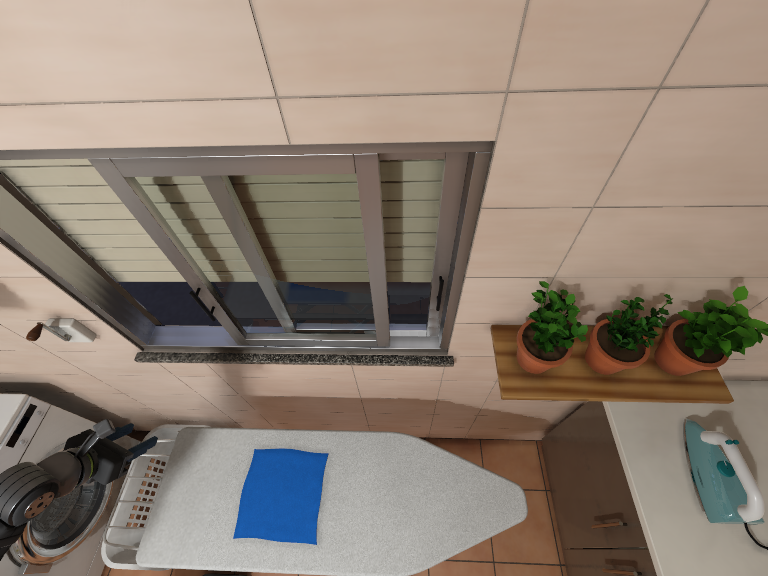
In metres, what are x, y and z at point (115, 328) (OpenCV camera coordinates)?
(-0.804, 0.121, 1.100)

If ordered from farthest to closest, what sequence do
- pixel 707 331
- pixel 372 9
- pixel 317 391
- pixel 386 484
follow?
1. pixel 317 391
2. pixel 386 484
3. pixel 707 331
4. pixel 372 9

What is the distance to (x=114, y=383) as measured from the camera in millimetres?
1476

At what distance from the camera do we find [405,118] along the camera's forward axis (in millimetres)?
528

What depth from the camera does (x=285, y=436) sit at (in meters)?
1.205

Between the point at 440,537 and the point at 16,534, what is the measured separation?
36.17 inches

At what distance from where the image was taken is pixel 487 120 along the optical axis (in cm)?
52.7

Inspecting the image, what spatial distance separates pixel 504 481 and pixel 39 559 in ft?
5.665

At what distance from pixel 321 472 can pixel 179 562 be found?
17.23 inches

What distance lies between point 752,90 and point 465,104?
0.371m

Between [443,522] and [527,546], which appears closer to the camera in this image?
[443,522]

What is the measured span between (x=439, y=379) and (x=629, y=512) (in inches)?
26.91

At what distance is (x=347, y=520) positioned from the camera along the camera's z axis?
106.2 centimetres

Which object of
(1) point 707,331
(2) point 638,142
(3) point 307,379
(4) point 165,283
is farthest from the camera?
(4) point 165,283

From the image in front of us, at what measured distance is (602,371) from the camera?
34.91 inches

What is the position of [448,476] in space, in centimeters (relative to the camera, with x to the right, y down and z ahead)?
(19.6, 57.4, 111.7)

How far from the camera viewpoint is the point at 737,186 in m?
0.605

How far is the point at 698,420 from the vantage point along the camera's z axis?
45.70 inches

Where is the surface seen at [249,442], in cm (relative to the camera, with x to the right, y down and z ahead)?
(-43.9, 50.5, 119.9)

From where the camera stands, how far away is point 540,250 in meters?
0.748

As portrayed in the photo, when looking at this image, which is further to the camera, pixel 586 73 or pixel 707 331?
pixel 707 331

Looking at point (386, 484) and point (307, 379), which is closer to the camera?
point (386, 484)

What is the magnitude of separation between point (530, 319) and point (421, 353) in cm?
35.7
